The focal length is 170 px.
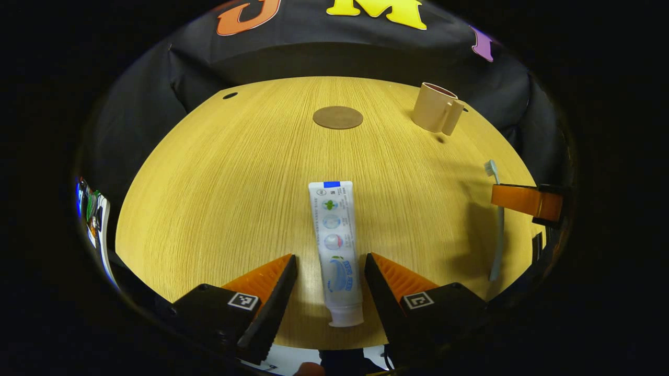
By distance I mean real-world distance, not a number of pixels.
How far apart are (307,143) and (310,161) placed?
0.121 ft

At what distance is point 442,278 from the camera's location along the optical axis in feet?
0.36

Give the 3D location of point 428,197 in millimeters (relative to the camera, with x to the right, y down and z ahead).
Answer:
(106, 9, 164)

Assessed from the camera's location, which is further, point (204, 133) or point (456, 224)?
point (204, 133)

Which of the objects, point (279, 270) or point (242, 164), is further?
point (242, 164)

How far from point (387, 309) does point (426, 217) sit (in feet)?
0.36

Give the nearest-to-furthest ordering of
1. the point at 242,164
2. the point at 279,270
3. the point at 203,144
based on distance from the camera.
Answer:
the point at 279,270, the point at 242,164, the point at 203,144

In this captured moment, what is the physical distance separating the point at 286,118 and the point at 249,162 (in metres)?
0.12

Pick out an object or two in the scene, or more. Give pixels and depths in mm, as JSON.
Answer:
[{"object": "toothpaste", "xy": [334, 245], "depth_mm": 117}, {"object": "desktop", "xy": [219, 172], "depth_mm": 172}]

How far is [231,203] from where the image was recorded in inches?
5.88

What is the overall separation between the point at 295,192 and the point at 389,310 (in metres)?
0.14

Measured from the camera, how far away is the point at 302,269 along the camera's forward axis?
120 mm

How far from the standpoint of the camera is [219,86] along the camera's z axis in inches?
15.13

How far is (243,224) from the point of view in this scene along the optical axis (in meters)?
0.14

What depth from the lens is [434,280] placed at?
111 millimetres

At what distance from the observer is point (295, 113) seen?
252mm

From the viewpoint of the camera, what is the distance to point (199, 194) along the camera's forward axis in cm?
15.1

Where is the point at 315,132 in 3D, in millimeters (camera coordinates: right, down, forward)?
(-26, -91, 219)
